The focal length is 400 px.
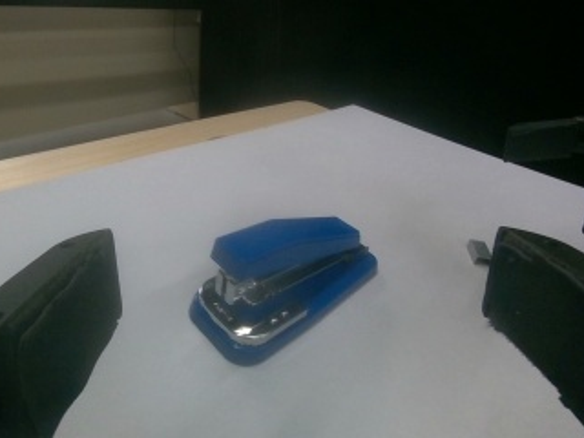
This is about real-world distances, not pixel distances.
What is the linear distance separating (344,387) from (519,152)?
16.2 cm

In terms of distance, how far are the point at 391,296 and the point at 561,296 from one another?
208mm

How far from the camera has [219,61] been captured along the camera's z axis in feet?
4.71

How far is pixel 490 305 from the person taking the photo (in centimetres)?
9.1

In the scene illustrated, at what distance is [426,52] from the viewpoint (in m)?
0.85

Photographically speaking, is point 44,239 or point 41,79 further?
point 41,79

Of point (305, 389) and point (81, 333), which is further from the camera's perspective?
point (305, 389)

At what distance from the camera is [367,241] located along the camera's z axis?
327mm

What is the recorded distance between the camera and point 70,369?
0.07 metres

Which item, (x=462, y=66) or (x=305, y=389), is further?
(x=462, y=66)

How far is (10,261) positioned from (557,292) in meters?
0.28

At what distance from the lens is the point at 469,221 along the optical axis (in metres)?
0.38

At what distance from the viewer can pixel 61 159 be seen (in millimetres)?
399

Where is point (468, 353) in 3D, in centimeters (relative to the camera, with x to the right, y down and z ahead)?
(10.5, 8.1, 24.6)

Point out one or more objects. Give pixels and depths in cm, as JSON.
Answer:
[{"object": "stapler", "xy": [285, 274], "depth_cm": 23.3}]

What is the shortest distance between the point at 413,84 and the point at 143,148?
65.6cm

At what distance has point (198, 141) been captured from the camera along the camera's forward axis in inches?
19.32

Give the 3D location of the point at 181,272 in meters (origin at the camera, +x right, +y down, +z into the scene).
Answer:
(-0.074, 0.036, 0.260)
